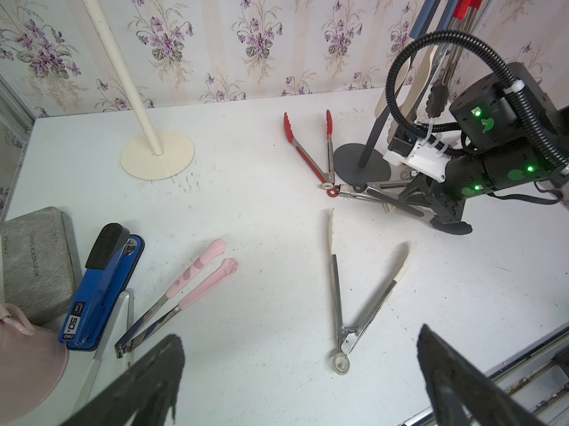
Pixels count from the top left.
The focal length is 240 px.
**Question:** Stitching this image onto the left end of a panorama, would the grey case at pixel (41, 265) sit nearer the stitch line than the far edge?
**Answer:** No

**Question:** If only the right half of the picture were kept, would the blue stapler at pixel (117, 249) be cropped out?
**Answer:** Yes

